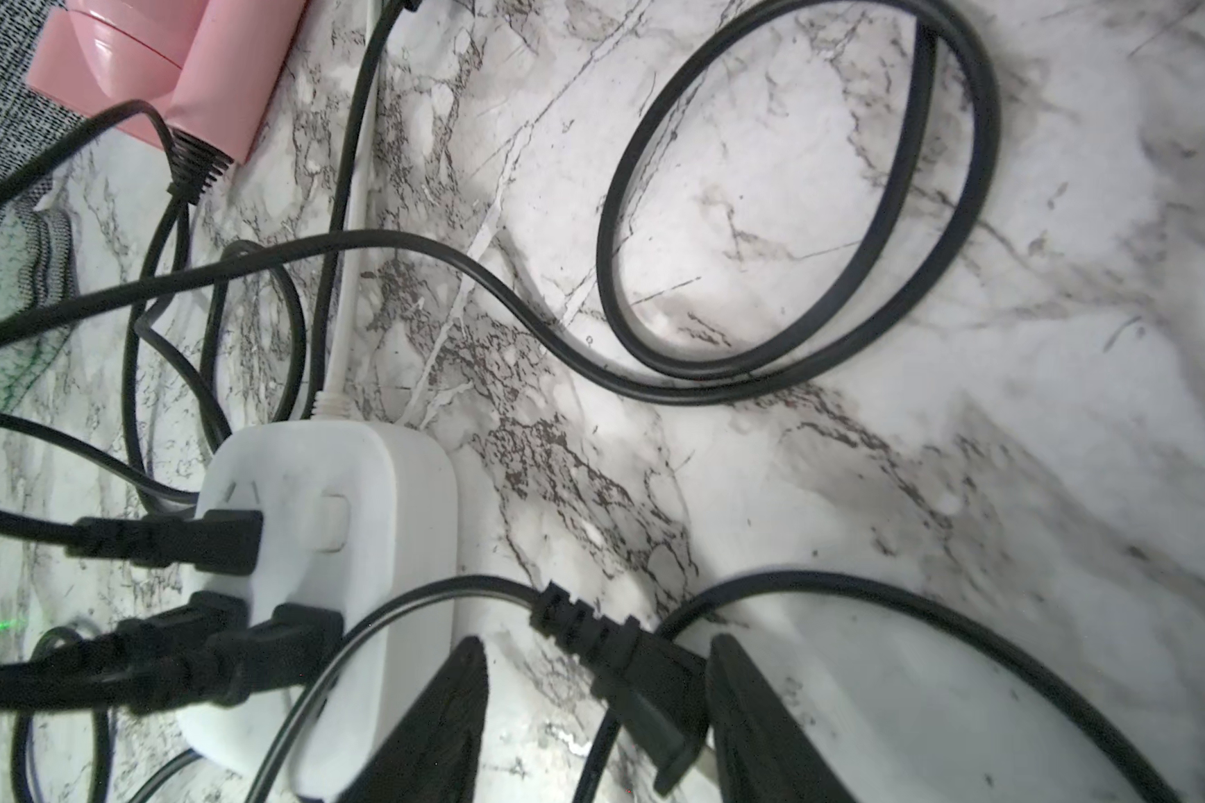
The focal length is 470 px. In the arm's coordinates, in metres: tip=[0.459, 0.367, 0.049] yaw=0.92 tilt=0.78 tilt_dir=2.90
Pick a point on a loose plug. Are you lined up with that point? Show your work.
Loose plug: at (641, 692)
Where the gripper would land if lowered straight down: (604, 668)
Gap right in the picture ≈ 0.008 m
Gap up in the picture ≈ -0.003 m
Picture right, in the arm's axes = (cos(yaw), sin(yaw)) = (cos(0.92), sin(0.92)) = (0.606, 0.796)
Picture up, in the arm's axes = (-sin(yaw), cos(yaw)) = (-0.796, 0.606)
Move = gap right × picture right + gap up × picture up = 0.008 × (0.606, 0.796) + (-0.003) × (-0.796, 0.606) = (0.007, 0.005) m
Goal = tip + move = (0.459, 0.367) + (0.007, 0.005) = (0.466, 0.372) m
Distance to move = √(0.007² + 0.005²) = 0.009 m
Lined up (within 0.02 m)? 0.009 < 0.02, so yes
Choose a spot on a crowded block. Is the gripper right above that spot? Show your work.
Crowded block: at (325, 577)
Where the gripper would land if lowered straight down: (604, 668)
Gap right in the picture ≈ -0.087 m
Gap up in the picture ≈ 0.013 m
Picture right, in the arm's axes = (cos(yaw), sin(yaw)) = (cos(0.92), sin(0.92)) = (0.606, 0.796)
Picture up, in the arm's axes = (-sin(yaw), cos(yaw)) = (-0.796, 0.606)
Move = gap right × picture right + gap up × picture up = -0.087 × (0.606, 0.796) + 0.013 × (-0.796, 0.606) = (-0.063, -0.061) m
Goal = tip + move = (0.459, 0.367) + (-0.063, -0.061) = (0.396, 0.306) m
Distance to move = √((-0.063)² + (-0.061)²) = 0.088 m
Lined up (within 0.02 m)? 0.088 ≥ 0.02, so no
